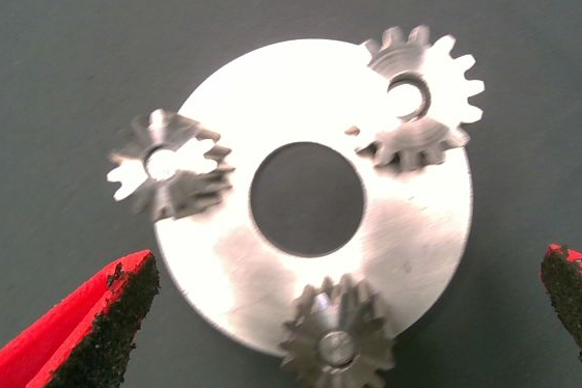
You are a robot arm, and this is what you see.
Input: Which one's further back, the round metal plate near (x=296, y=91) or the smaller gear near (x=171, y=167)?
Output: the round metal plate
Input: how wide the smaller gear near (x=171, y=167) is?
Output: 4.3 centimeters
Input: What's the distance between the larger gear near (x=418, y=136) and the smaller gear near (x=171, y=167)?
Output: 9.0 centimeters
